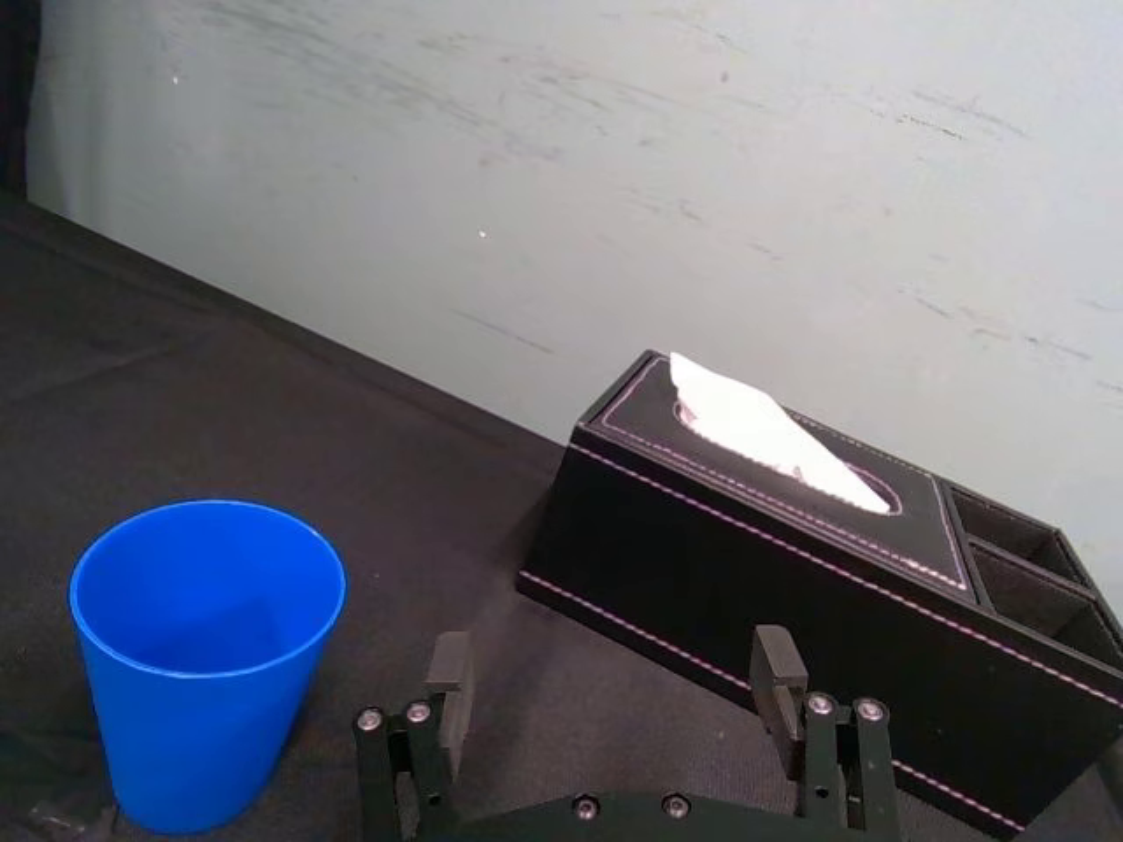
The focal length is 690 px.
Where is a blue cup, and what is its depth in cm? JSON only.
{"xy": [207, 600], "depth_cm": 21.4}
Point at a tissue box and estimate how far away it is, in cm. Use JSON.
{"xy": [950, 606], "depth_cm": 26.0}
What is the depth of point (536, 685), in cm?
28.6
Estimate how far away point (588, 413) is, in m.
0.300
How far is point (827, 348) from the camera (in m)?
0.634
